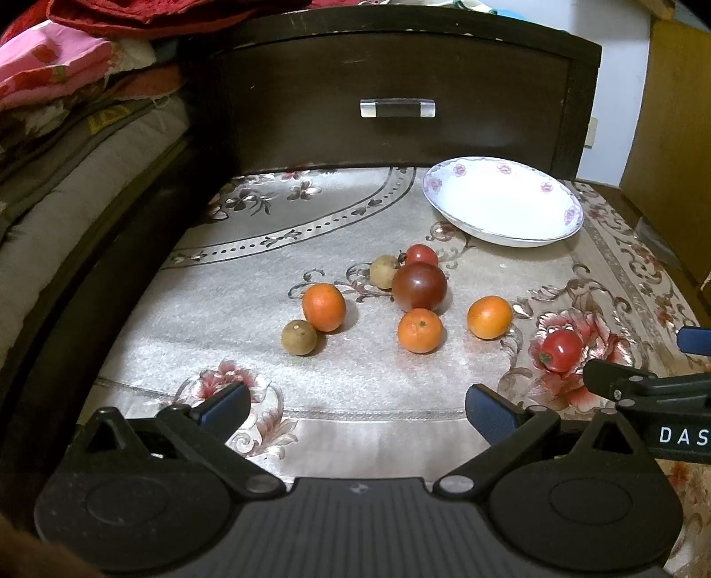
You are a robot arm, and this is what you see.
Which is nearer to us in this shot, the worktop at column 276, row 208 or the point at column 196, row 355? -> The point at column 196, row 355
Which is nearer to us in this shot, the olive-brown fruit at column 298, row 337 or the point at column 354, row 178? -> The olive-brown fruit at column 298, row 337
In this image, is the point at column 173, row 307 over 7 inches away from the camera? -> Yes
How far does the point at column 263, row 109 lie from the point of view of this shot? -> About 35.7 centimetres
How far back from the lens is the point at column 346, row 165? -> About 41.5 centimetres
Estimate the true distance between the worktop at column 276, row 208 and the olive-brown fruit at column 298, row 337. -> About 21.3 centimetres
